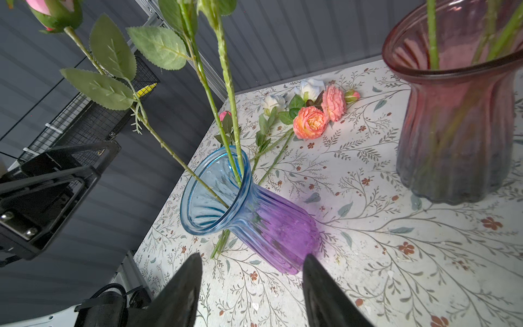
Input: Does the pink rose located at x=311, y=120 fall short of being as far from the camera as the red vase?
Output: no
Input: If you extend the line from the red vase through the white rose located at x=311, y=86 beyond the white rose located at x=311, y=86, does it keep heading right or left horizontally?
Output: left
Input: If the camera focused exactly on the white rose located at x=311, y=86, would the red vase be blurred because it lies behind the focus or in front of the focus?
Output: in front of the focus
Input: If the column index for the red vase were accidentally copied from the white rose located at x=311, y=86, would it be too large or too small, with columns numbered left to right?
Output: too small
Input: In pixel coordinates with the origin at the top-left and y increasing downward, which has the larger y value: the white rose located at x=311, y=86 or the red vase?
Output: the red vase
Input: Using the usual image convention with the origin at the top-left corner, which has a greater row index: the red vase or the white rose located at x=311, y=86?
Output: the red vase
